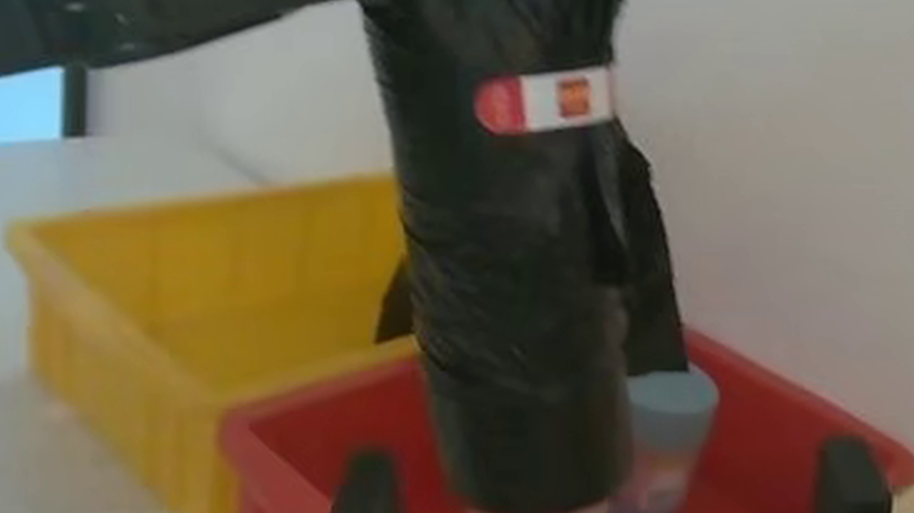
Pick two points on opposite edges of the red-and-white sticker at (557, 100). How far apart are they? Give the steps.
True size ≈ 2.7 cm
Endpoints: (476, 109), (612, 95)
Size in the image = √((612 - 476)² + (109 - 95)²) = 137 px
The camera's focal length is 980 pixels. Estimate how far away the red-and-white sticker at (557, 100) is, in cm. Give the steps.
Distance = focal length · true size / size in the image = 980 · 2.7 / 137 = 19.3 cm
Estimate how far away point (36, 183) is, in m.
0.63
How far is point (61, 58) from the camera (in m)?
0.18
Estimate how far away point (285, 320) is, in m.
0.55
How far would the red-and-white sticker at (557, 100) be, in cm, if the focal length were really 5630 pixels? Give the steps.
Distance = focal length · true size / size in the image = 5630 · 2.7 / 137 = 111.0 cm
